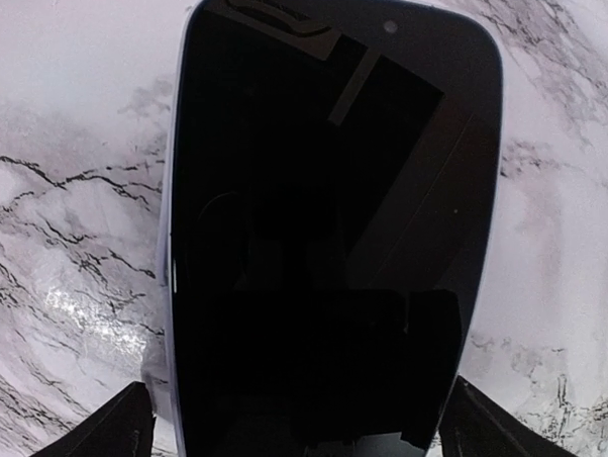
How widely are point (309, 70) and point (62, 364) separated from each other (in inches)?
4.54

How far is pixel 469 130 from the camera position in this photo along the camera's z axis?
84 mm

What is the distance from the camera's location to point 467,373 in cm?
10.2

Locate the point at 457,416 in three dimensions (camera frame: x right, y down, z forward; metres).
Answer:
(0.044, 0.054, 0.084)

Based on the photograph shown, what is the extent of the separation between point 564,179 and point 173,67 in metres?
0.13

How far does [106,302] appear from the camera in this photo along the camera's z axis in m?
0.09

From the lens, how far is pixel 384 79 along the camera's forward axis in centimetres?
7.9

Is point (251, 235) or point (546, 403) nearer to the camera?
point (251, 235)

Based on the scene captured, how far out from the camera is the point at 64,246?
8.4 cm

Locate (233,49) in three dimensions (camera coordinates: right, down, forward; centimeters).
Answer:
(-1.7, -4.3, 7.6)

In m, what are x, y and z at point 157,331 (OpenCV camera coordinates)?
(-0.041, 0.029, 0.090)

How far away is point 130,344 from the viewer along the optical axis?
90 mm

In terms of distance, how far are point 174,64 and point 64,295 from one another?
0.07 meters

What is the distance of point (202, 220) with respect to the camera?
8.0 centimetres

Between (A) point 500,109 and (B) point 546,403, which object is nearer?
(A) point 500,109

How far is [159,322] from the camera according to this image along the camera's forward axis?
8.9cm

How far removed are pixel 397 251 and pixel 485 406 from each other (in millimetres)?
47

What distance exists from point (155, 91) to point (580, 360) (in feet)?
0.60

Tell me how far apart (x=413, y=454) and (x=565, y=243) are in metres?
0.09

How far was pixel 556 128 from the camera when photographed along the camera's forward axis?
0.09m
